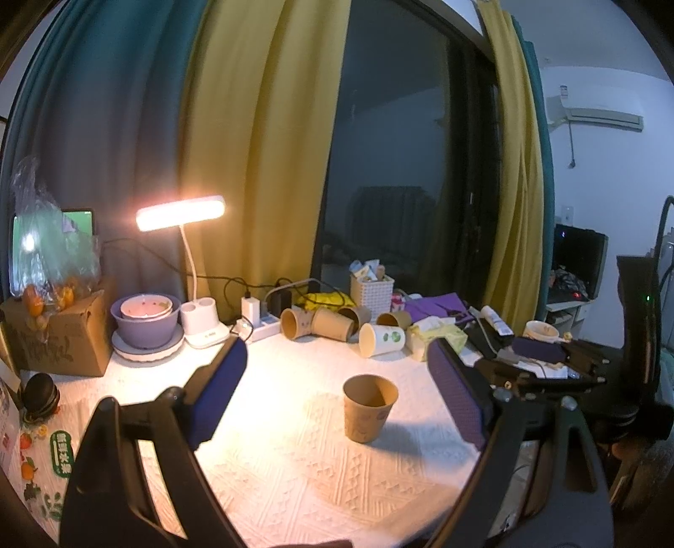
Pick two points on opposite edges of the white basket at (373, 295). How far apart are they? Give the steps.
Physical span: about 10.8 cm
Edges: (352, 298), (391, 298)
Span in pixels = 391 - 352 = 39 px
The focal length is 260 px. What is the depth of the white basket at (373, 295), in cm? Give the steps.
Depth = focal length * physical span / span in pixels = 260 * 10.8 / 39 = 72.0 cm
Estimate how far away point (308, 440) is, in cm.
30.1
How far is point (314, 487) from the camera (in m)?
0.226
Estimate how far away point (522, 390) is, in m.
0.118
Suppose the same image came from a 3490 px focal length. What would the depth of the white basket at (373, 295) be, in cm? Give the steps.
Depth = focal length * physical span / span in pixels = 3490 * 10.8 / 39 = 966.5 cm
